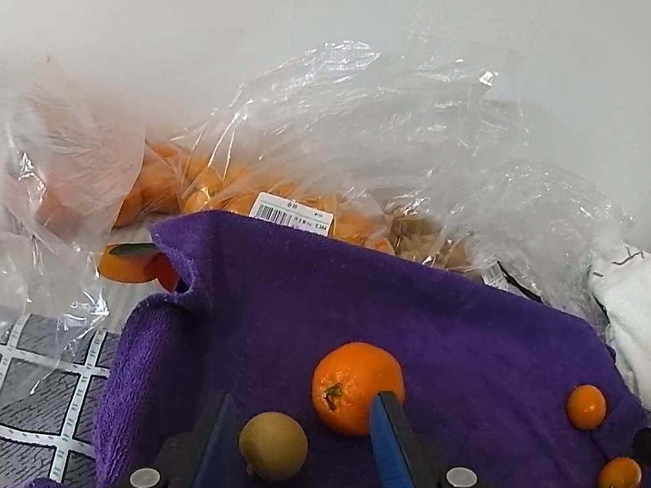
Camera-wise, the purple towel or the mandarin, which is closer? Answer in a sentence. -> The mandarin is in front.
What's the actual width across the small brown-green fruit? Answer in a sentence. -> It's about 25 mm across.
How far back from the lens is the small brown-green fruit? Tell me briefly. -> Depth: 143 mm.
